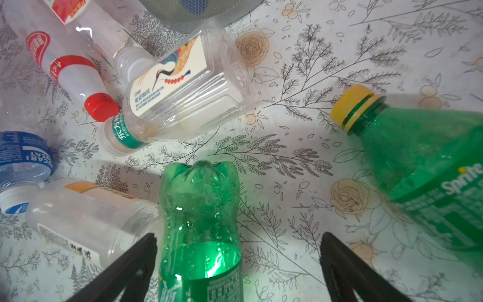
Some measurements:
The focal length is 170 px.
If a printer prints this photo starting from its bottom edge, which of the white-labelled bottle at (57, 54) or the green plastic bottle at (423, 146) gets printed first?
the green plastic bottle
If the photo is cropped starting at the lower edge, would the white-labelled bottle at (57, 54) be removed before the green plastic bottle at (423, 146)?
no
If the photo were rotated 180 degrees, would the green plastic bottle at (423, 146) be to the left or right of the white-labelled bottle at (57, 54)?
left
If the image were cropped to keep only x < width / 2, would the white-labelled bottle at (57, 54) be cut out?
no
